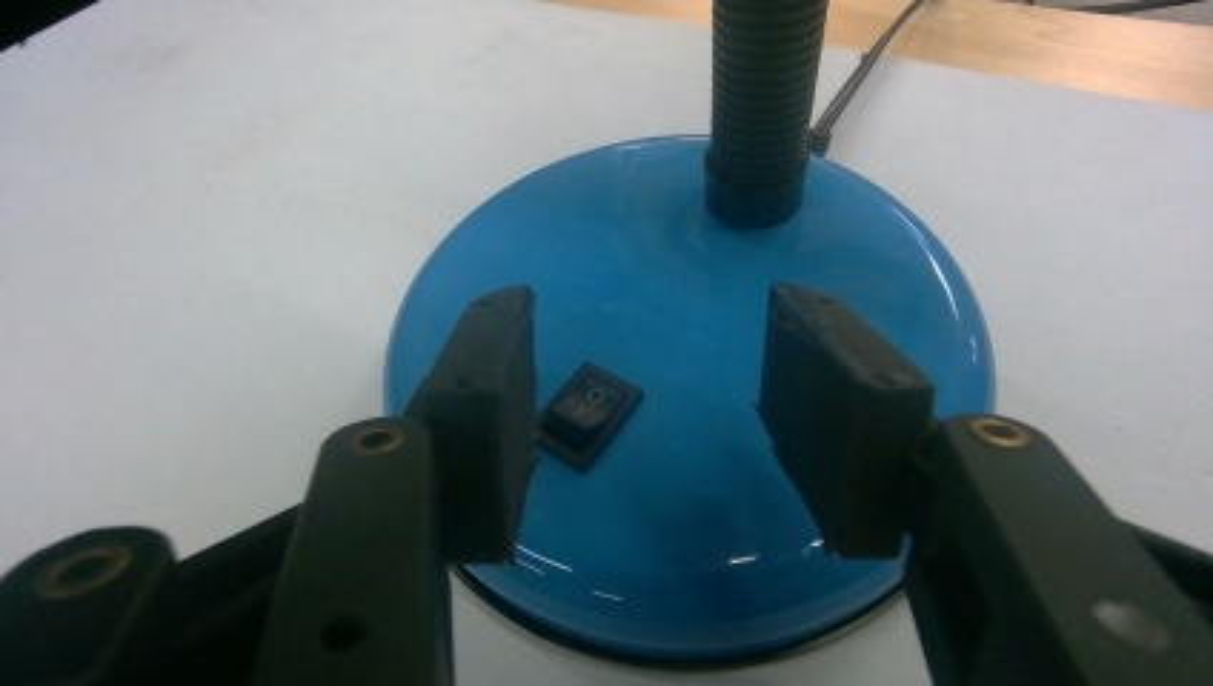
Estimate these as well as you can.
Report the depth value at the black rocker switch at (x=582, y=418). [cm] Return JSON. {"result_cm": 12.5}
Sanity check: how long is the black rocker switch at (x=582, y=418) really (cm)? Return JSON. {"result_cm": 2.0}
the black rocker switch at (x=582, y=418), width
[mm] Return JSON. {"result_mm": 14}
